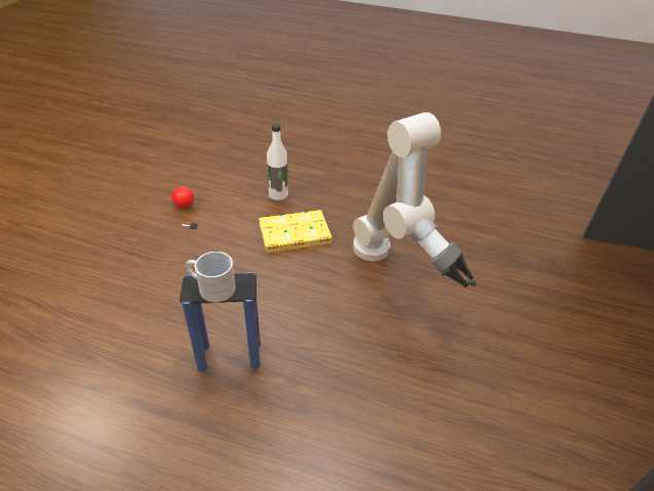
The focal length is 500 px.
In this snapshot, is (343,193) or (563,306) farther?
(343,193)

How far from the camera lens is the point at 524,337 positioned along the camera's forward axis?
1.499m

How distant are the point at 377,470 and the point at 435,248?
57.7cm

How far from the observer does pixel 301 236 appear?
175.4 cm

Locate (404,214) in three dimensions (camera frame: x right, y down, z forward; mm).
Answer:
(205, -83, 1334)

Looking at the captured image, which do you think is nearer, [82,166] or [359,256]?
[359,256]

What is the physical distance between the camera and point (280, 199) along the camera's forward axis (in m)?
1.952

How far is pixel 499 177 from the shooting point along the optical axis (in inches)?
83.64

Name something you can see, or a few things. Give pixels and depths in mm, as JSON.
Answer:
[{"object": "mug", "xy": [214, 267], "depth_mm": 1220}, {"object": "book", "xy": [294, 231], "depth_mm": 1773}, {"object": "bottle", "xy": [277, 167], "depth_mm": 1849}]

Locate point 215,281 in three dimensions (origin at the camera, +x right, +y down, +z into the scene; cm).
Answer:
(-25.5, 8.3, 113.8)

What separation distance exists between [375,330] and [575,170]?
4.268ft

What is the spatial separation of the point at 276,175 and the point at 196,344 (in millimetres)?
797

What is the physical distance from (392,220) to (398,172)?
0.132m

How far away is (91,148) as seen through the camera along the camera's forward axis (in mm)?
2175

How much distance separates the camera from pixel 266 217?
182.6cm

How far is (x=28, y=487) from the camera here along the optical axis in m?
1.125

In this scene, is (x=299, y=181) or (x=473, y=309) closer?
(x=473, y=309)

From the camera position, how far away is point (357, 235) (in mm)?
1702
